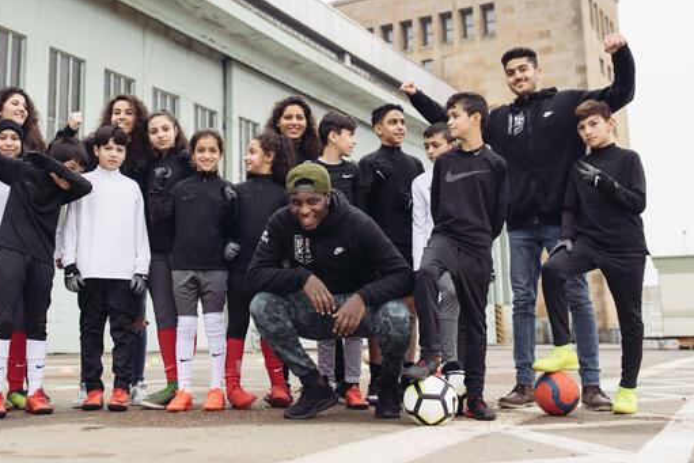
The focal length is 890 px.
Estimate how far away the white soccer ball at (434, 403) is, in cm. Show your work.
Opposite edges: (402, 401), (458, 401)
True size ≈ 27.1 cm
Size in pixels = 458 − 402 = 56 px
Depth = focal length × true size / size in pixels = 890 × 27.1 / 56 = 430.7 cm
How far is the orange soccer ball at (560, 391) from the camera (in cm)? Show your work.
Opposite edges: (534, 393), (581, 393)
True size ≈ 25.1 cm
Size in pixels = 581 − 534 = 47 px
Depth = focal length × true size / size in pixels = 890 × 25.1 / 47 = 475.3 cm
